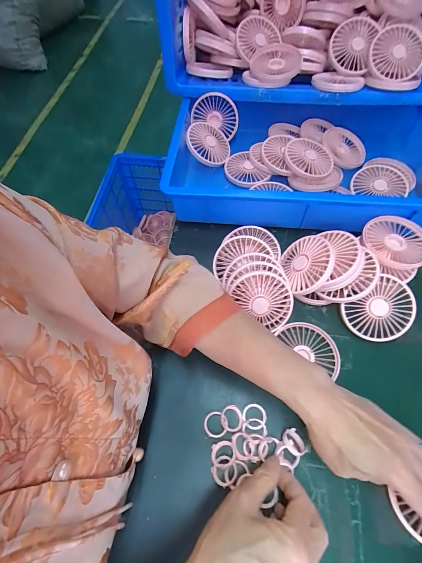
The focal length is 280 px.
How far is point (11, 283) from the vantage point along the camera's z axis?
169 mm

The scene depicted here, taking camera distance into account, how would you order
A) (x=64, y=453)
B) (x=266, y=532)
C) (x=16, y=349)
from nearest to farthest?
(x=16, y=349) < (x=64, y=453) < (x=266, y=532)

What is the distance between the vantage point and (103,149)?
5.402ft

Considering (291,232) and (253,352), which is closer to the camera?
(253,352)

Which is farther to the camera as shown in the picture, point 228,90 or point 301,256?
point 228,90

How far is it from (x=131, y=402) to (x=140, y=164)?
955 mm

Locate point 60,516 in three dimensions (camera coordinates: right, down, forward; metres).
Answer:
(-0.095, 0.149, 0.174)

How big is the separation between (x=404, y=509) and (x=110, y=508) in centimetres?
28.8

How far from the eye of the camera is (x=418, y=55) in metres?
0.452

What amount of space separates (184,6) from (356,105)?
0.349 metres

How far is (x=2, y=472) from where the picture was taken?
14.6cm

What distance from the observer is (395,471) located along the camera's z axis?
0.238 metres

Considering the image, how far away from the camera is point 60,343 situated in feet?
0.584

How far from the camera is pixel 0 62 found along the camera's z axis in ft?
6.134

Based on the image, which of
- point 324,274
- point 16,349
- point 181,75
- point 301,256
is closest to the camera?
point 16,349

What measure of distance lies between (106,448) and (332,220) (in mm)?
400

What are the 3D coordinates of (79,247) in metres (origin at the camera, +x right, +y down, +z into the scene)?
(-0.097, -0.025, 0.204)

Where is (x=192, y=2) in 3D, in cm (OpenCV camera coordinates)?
(-3.1, -47.1, 46.6)

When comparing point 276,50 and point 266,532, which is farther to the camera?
point 276,50

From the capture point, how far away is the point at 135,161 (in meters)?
0.999

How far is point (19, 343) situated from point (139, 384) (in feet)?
0.380

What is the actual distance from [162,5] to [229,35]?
138 millimetres

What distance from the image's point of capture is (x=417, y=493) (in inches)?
9.61
